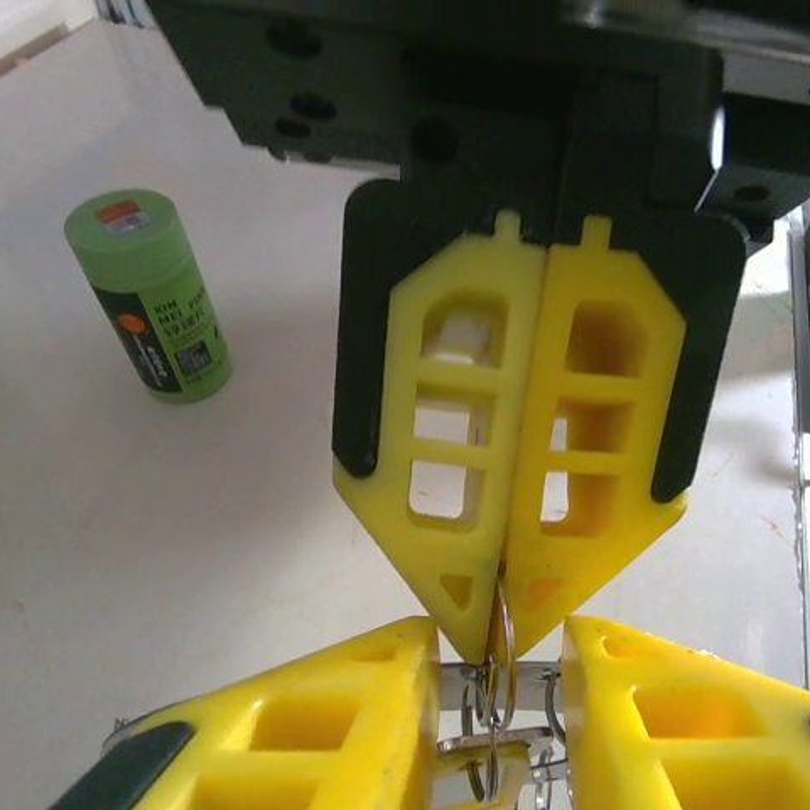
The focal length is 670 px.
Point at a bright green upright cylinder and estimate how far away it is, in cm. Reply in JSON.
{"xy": [149, 296], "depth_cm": 31.4}
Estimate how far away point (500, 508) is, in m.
0.092
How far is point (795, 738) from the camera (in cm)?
6.1
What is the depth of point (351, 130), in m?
0.100
